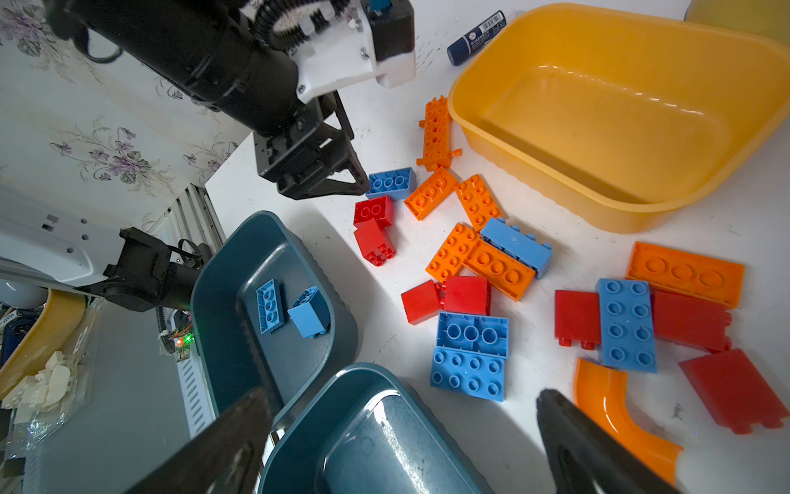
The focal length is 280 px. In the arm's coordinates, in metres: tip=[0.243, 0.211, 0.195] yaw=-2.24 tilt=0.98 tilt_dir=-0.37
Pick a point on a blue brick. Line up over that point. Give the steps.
Blue brick: at (626, 320)
Where the gripper would land: (479, 392)
Error right in the picture ≈ 0.117 m
Error up in the picture ≈ 0.045 m
Picture right, in the arm's axes = (cos(yaw), sin(yaw)) = (cos(-2.24), sin(-2.24)) = (-0.620, -0.784)
Picture up, in the arm's axes = (-sin(yaw), cos(yaw)) = (0.784, -0.620)
Move = error right × picture right + error up × picture up = 0.117 × (-0.620, -0.784) + 0.045 × (0.784, -0.620) = (-0.037, -0.120) m
New position = tip + move = (0.243, 0.211) + (-0.037, -0.120) = (0.206, 0.091) m
Length of the move = √((-0.037)² + (-0.120)²) = 0.126 m
Already lined up (within 0.02 m)? 0.126 ≥ 0.02, so no
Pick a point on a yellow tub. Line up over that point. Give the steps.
Yellow tub: at (621, 108)
Where the gripper would land: (479, 392)
Error right in the picture ≈ 0.176 m
Error up in the picture ≈ 0.245 m
Picture right, in the arm's axes = (cos(yaw), sin(yaw)) = (cos(-2.24), sin(-2.24)) = (-0.620, -0.784)
Picture up, in the arm's axes = (-sin(yaw), cos(yaw)) = (0.784, -0.620)
Move = error right × picture right + error up × picture up = 0.176 × (-0.620, -0.784) + 0.245 × (0.784, -0.620) = (0.083, -0.290) m
New position = tip + move = (0.243, 0.211) + (0.083, -0.290) = (0.326, -0.079) m
Length of the move = √(0.083² + (-0.290)²) = 0.302 m
Already lined up (within 0.02 m)? 0.302 ≥ 0.02, so no
